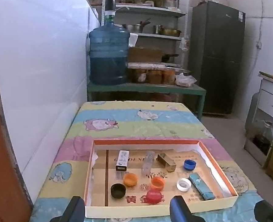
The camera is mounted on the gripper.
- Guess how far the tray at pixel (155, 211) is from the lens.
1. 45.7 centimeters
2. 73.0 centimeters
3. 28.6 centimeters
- 3
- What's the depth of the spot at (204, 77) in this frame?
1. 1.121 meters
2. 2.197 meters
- 2
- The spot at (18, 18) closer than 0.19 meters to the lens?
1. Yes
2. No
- 2
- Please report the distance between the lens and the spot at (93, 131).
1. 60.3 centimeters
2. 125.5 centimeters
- 1
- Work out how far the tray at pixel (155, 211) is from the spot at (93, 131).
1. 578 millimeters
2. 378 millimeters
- 2
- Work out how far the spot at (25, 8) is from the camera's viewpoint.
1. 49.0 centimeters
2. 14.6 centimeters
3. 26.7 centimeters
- 3
